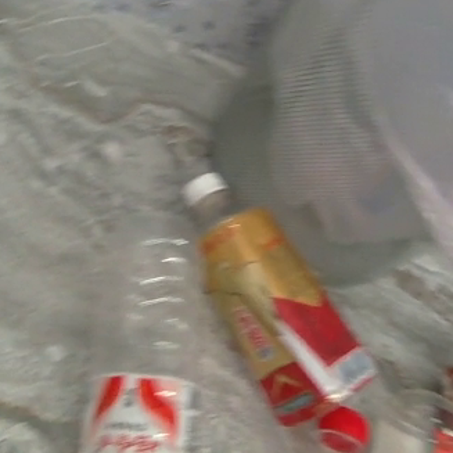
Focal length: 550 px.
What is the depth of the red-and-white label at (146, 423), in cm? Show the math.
Physical span ≈ 5.5 cm
Opposite edges: (87, 421), (191, 425)
Span in the image = √((191 − 87)² + (425 − 421)²) = 104 px
Distance from the camera = focal length × physical span ÷ span in the image = 550 × 5.5 ÷ 104 = 29.1 cm
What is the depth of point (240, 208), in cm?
41.4
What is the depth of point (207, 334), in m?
0.39
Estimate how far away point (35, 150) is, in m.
0.42
